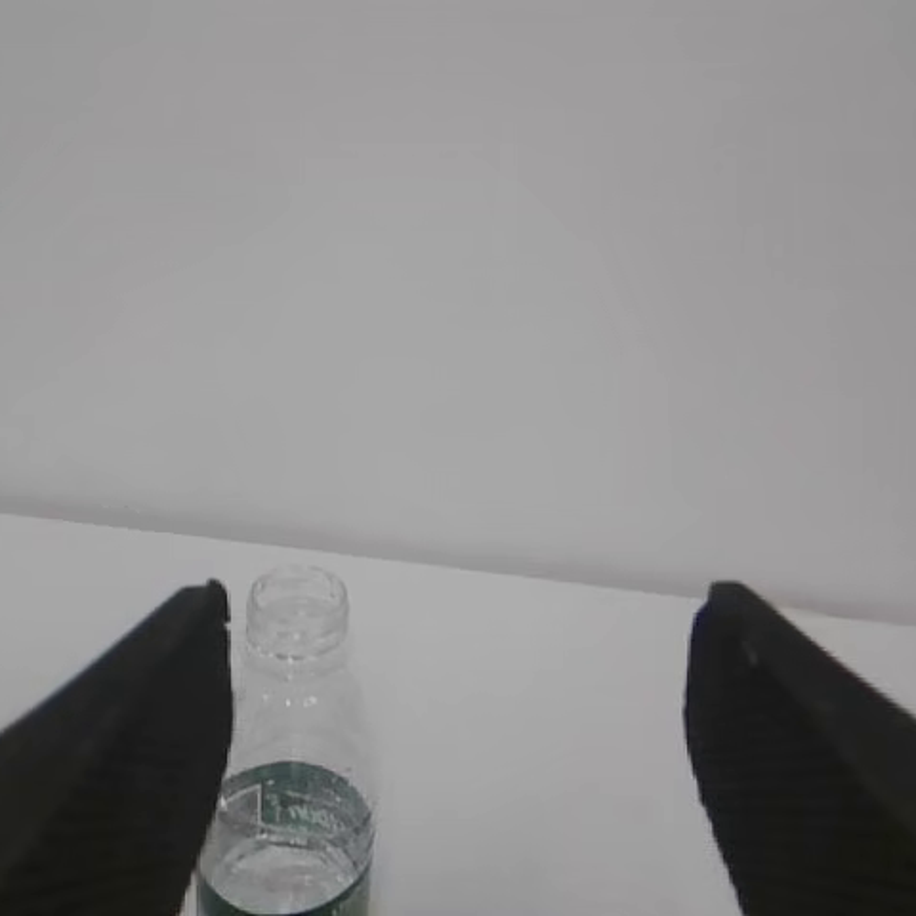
gap between jaw tips and the bottle at column 292, row 764?
[a] 14 inches
[b] 7 inches
[c] 2 inches
[d] 4 inches
Answer: b
